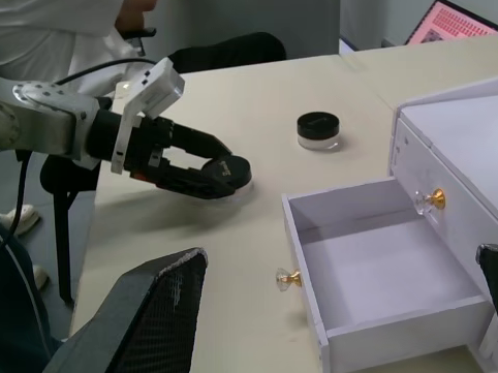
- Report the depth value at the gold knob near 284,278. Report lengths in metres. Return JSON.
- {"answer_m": 0.306}
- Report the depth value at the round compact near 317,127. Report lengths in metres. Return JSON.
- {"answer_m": 0.508}
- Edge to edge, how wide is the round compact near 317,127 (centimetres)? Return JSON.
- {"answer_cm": 5.2}
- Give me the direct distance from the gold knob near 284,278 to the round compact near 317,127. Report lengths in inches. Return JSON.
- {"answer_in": 10.2}
